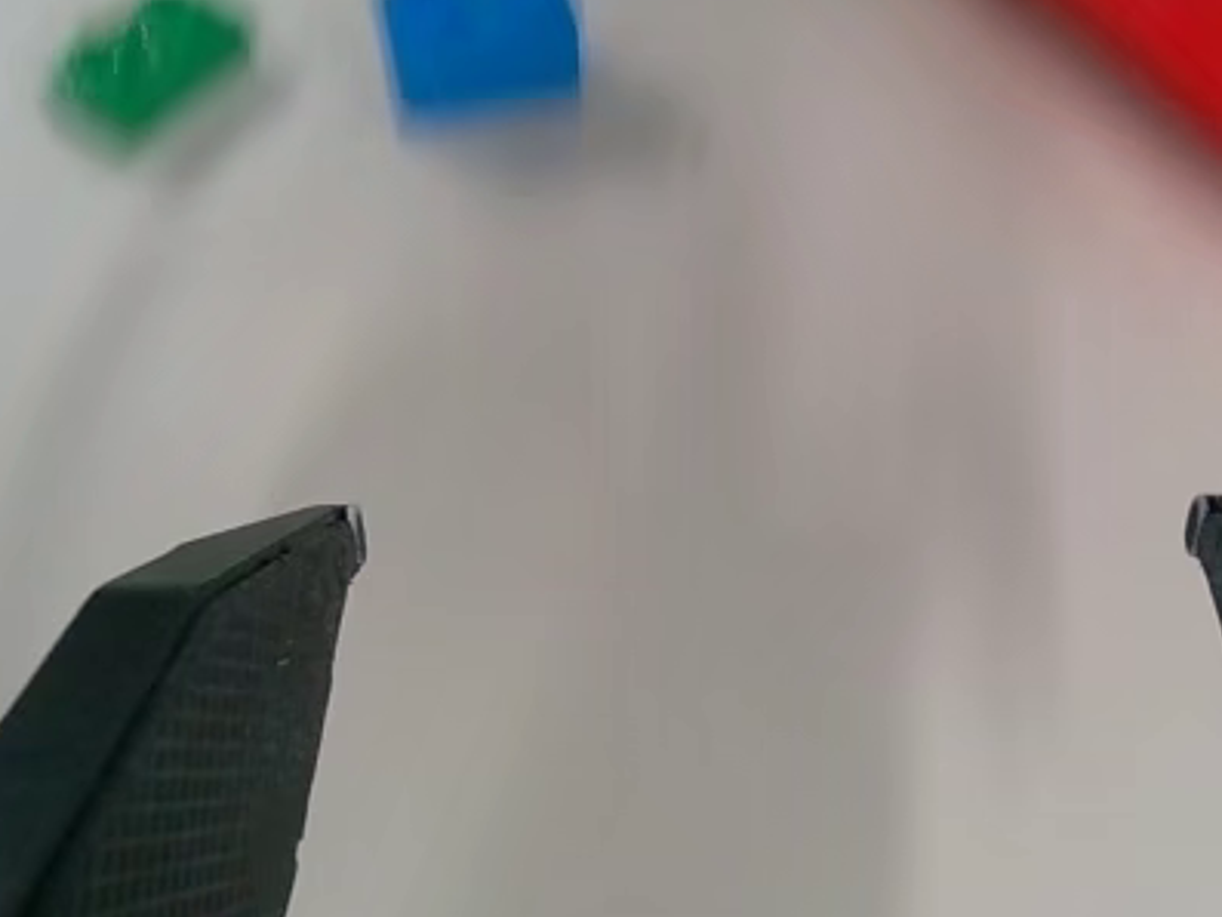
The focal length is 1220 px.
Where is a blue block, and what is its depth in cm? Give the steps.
Pixel: (481, 32)
Opposite edges: (382, 47), (580, 19)
Span in pixels = √((580 - 382)² + (47 - 19)²) = 200 px
True span ≈ 3.3 cm
Distance from the camera = focal length × true span / span in pixels = 1220 × 3.3 / 200 = 20.1 cm
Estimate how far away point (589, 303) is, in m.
0.203
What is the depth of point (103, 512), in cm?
18.2
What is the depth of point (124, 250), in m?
0.207
